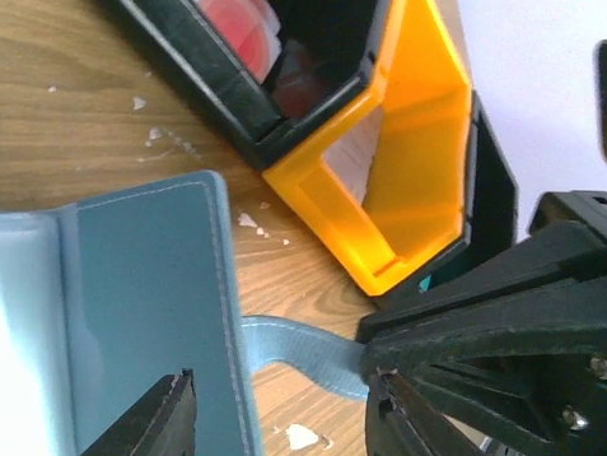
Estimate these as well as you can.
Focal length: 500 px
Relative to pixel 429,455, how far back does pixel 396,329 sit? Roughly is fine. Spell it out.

eight centimetres

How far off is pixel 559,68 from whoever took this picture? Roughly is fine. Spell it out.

sixty-eight centimetres

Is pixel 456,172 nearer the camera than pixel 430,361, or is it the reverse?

pixel 430,361

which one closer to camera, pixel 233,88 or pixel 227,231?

pixel 227,231

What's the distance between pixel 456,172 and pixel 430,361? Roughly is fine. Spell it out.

twenty-one centimetres

